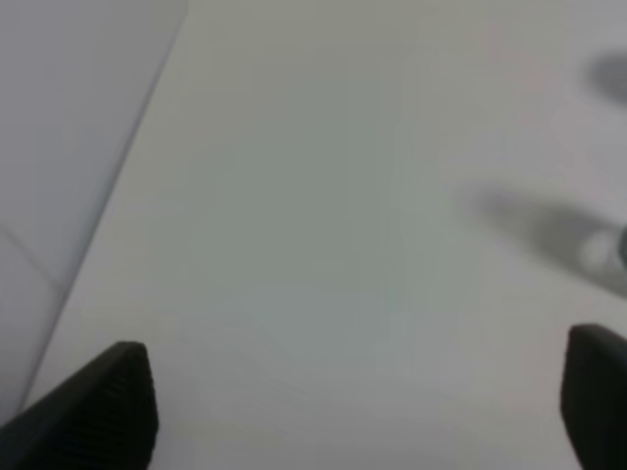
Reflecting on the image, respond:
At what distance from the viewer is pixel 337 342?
41.5cm

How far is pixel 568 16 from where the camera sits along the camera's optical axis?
63.0cm

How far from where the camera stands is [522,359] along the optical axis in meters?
0.393

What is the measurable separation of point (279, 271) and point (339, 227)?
0.062m

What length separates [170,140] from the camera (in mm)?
571

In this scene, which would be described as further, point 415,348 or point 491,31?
point 491,31

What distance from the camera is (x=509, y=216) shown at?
1.540 feet

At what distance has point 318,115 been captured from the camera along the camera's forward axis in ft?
1.875

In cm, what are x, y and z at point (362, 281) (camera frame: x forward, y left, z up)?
(44.5, -3.8, -3.8)

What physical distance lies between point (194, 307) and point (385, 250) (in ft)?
0.497

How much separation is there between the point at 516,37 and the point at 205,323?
43.0cm

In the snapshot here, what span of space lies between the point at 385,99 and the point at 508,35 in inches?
6.19

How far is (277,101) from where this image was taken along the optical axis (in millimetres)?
591

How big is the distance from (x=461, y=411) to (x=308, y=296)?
13.4 centimetres

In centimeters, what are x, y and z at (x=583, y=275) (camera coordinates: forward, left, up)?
(42.9, -19.3, -3.2)

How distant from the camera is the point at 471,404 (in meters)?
0.377

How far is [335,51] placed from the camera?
63.4 centimetres

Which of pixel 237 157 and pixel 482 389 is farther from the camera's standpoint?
pixel 237 157

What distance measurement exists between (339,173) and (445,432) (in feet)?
0.778

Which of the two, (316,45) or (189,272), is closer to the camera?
(189,272)

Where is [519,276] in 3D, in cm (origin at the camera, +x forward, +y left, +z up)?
(43.4, -15.0, -3.3)
